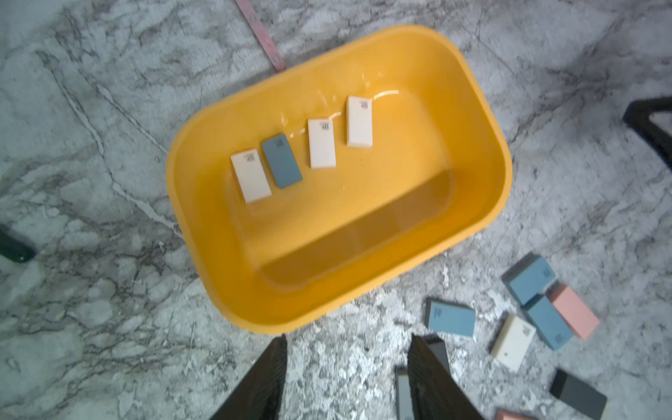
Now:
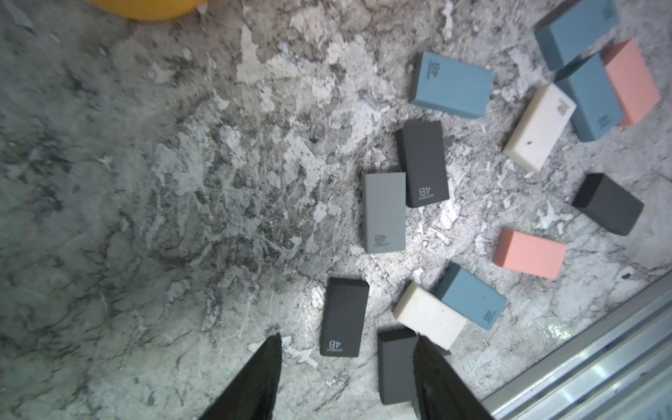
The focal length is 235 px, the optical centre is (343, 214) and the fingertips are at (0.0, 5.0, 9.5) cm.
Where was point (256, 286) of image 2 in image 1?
out of view
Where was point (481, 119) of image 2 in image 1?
[472, 335]
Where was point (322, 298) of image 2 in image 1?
out of view
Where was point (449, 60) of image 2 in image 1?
[447, 305]
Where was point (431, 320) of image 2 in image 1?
out of view
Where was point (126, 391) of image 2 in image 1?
out of view
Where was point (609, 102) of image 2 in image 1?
[560, 325]
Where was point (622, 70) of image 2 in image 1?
[565, 305]
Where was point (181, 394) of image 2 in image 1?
out of view
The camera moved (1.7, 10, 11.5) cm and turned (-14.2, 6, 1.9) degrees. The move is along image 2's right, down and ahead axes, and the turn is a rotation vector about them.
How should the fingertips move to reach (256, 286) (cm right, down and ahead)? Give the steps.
Match in image 1: out of view, so can't triangulate
Depth ~ 14.0 cm
Right of the camera ~ -5.2 cm
Down from the camera ~ 4.0 cm
From the fingertips = (right, down, depth) - fingertips = (-5.2, 4.0, 14.0) - (0.0, 5.0, 9.5) = (-5.2, -1.0, 4.5) cm
If I closed now, would that point be between the fingertips? no
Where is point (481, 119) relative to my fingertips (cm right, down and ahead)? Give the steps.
Match in image 1: (472, 335)
Lens distortion: small, but non-square pixels can throw off triangulation
Depth ~ 14.7 cm
Right of the camera ~ 8.6 cm
Down from the camera ~ -5.6 cm
From the fingertips = (right, down, depth) - fingertips = (8.6, -5.6, 14.7) - (0.0, 5.0, 9.5) = (8.6, -10.6, 5.2) cm
If I closed now, would that point be between the fingertips? no
